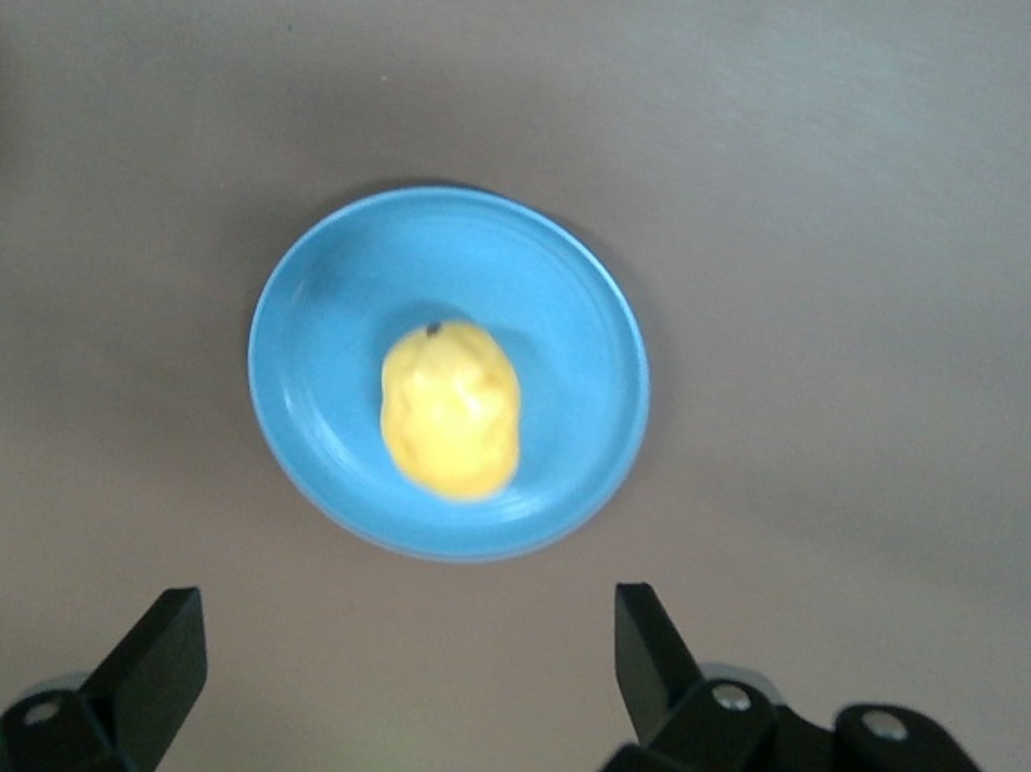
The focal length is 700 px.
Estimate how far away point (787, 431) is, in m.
0.346
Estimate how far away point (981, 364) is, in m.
0.321
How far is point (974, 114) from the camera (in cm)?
28.7
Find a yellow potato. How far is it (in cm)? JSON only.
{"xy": [449, 416], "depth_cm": 31.0}
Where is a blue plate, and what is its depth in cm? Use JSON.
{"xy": [402, 261], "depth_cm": 33.6}
